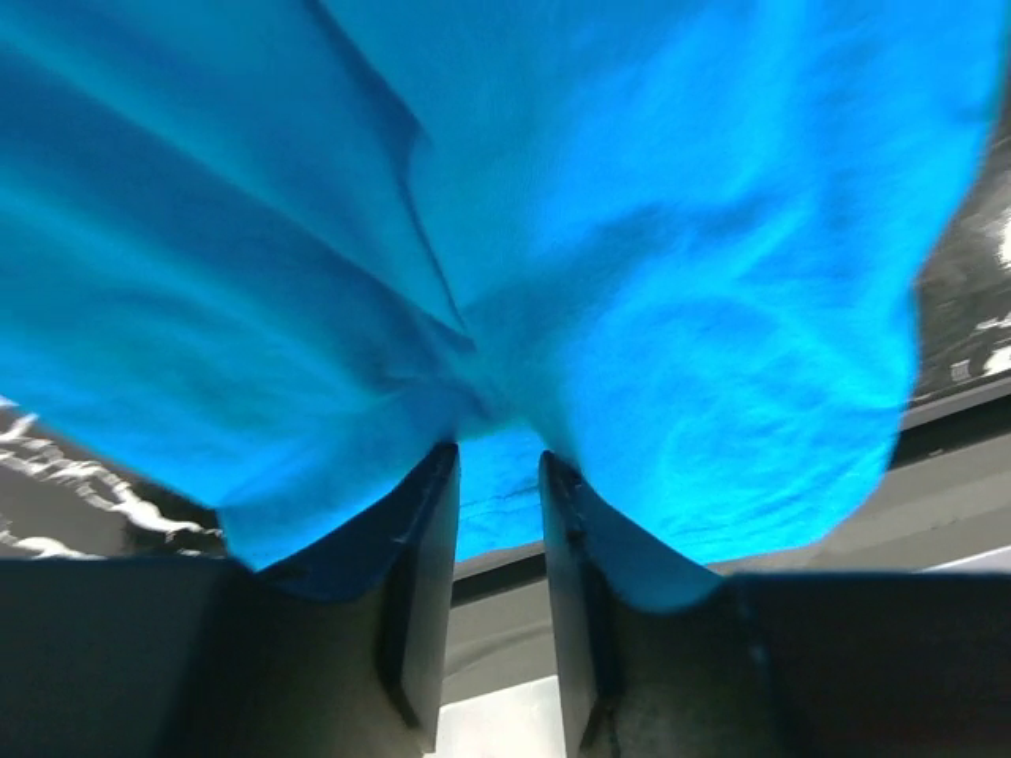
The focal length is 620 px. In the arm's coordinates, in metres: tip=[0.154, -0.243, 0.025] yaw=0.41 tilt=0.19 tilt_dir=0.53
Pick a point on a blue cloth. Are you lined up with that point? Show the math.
Blue cloth: at (318, 240)
Going straight down, the gripper lands at: (496, 450)
Offset right in the image ~ -0.030 m
Offset up in the image ~ 0.061 m
Image right, in the arm's axes = (cos(yaw), sin(yaw)) = (cos(0.41), sin(0.41)) = (0.917, 0.399)
Image up, in the arm's axes = (-sin(yaw), cos(yaw)) = (-0.399, 0.917)
Move = offset right * image right + offset up * image up = -0.030 * (0.917, 0.399) + 0.061 * (-0.399, 0.917) = (-0.052, 0.044) m
Target = tip + move = (0.154, -0.243) + (-0.052, 0.044) = (0.102, -0.199) m
Length of the move = sqrt((-0.052)**2 + 0.044**2) = 0.068 m
Lined up (within 0.02 m)? 0.068 >= 0.02, so no
